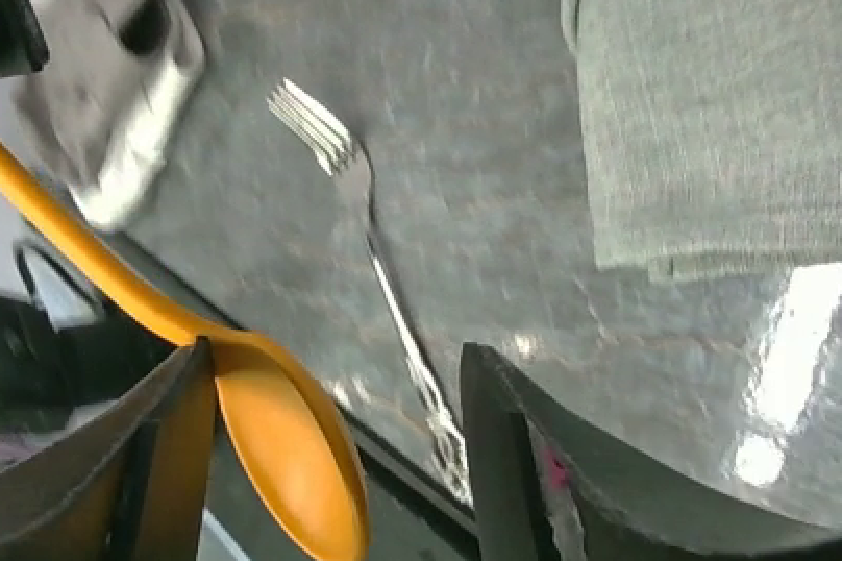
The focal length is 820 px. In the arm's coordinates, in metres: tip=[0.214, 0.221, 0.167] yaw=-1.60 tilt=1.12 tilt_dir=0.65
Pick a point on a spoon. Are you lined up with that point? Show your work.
Spoon: pixel (290, 434)
Spot straight below the gripper: (337, 362)
Error right in the picture ≈ -0.004 m
Error up in the picture ≈ -0.013 m
Picture right, in the arm's axes = (cos(yaw), sin(yaw)) = (cos(-1.60), sin(-1.60)) = (-0.029, -1.000)
Picture up, in the arm's axes = (-sin(yaw), cos(yaw)) = (1.000, -0.029)
Move = error right * picture right + error up * picture up = -0.004 * (-0.029, -1.000) + (-0.013) * (1.000, -0.029) = (-0.013, 0.004) m
New position = tip + move = (0.214, 0.221) + (-0.013, 0.004) = (0.201, 0.225) m
Length of the move = sqrt((-0.013)^2 + 0.004^2) = 0.014 m
Lined up (within 0.02 m)? 0.014 < 0.02, so yes
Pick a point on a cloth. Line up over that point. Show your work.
Cloth: pixel (730, 32)
Spot straight below the gripper: (337, 362)
Error right in the picture ≈ 0.001 m
Error up in the picture ≈ 0.073 m
Picture right, in the arm's axes = (cos(yaw), sin(yaw)) = (cos(-1.60), sin(-1.60)) = (-0.029, -1.000)
Picture up, in the arm's axes = (-sin(yaw), cos(yaw)) = (1.000, -0.029)
Move = error right * picture right + error up * picture up = 0.001 * (-0.029, -1.000) + 0.073 * (1.000, -0.029) = (0.073, -0.003) m
New position = tip + move = (0.214, 0.221) + (0.073, -0.003) = (0.287, 0.218) m
Length of the move = sqrt(0.073^2 + (-0.003)^2) = 0.073 m
Lined up already (within 0.02 m)? 0.073 >= 0.02, so no
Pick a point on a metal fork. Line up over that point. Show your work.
Metal fork: pixel (307, 119)
Spot straight below the gripper: (337, 362)
Error right in the picture ≈ -0.228 m
Error up in the picture ≈ 0.062 m
Picture right, in the arm's axes = (cos(yaw), sin(yaw)) = (cos(-1.60), sin(-1.60)) = (-0.029, -1.000)
Picture up, in the arm's axes = (-sin(yaw), cos(yaw)) = (1.000, -0.029)
Move = error right * picture right + error up * picture up = -0.228 * (-0.029, -1.000) + 0.062 * (1.000, -0.029) = (0.069, 0.226) m
New position = tip + move = (0.214, 0.221) + (0.069, 0.226) = (0.283, 0.447) m
Length of the move = sqrt(0.069^2 + 0.226^2) = 0.236 m
Lined up already (within 0.02 m)? 0.236 >= 0.02, so no
